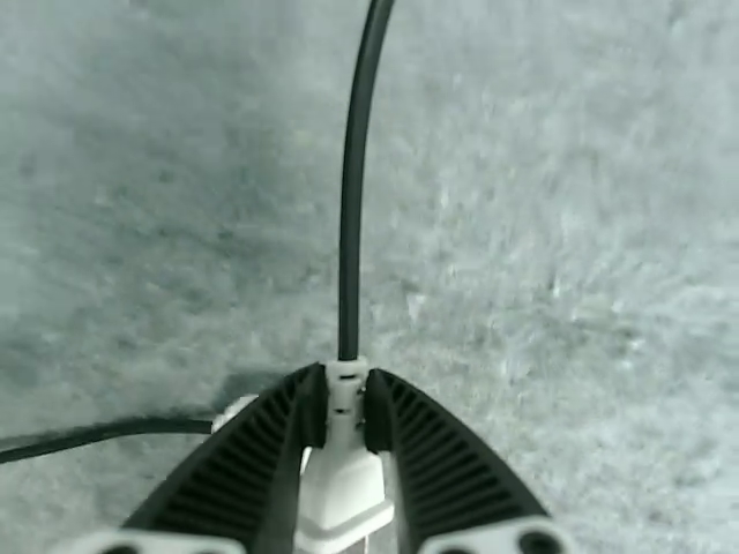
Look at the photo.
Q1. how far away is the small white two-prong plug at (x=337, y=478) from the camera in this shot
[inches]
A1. approx. 5.1 inches

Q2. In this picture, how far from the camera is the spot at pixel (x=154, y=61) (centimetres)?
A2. approx. 21.1 centimetres

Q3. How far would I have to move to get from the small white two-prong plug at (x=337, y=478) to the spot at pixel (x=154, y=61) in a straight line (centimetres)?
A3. approx. 17.9 centimetres

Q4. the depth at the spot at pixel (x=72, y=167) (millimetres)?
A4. approx. 215 millimetres

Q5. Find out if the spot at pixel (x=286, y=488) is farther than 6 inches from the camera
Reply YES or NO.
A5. NO

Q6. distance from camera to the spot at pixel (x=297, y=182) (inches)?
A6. approx. 8.1 inches

